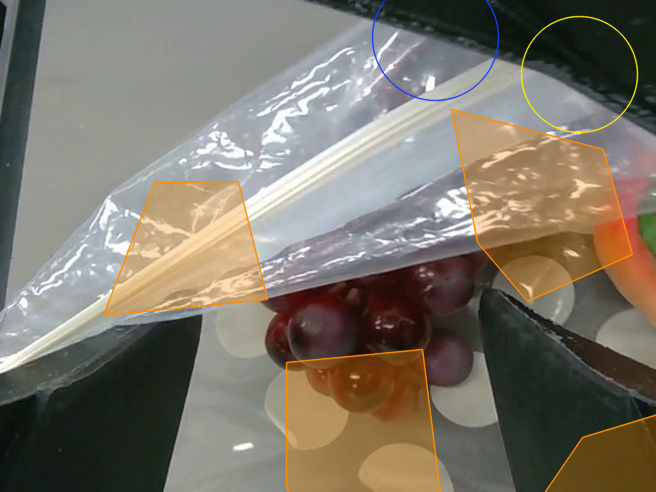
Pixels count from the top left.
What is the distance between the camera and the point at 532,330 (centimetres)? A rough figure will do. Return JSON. {"answer_cm": 11}
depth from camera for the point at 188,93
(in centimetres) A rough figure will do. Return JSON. {"answer_cm": 25}
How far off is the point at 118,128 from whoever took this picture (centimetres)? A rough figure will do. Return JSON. {"answer_cm": 26}
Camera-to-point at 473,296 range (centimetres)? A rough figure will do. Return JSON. {"answer_cm": 19}
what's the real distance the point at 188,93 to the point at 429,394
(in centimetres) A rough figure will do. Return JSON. {"answer_cm": 18}
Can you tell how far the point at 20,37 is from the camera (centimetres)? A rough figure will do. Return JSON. {"answer_cm": 30}
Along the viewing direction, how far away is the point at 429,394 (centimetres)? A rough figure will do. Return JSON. {"answer_cm": 19}
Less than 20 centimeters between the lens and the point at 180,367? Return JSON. {"answer": true}
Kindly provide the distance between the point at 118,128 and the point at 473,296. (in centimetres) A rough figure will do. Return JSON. {"answer_cm": 19}
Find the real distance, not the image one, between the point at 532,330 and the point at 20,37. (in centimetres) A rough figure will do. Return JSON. {"answer_cm": 32}
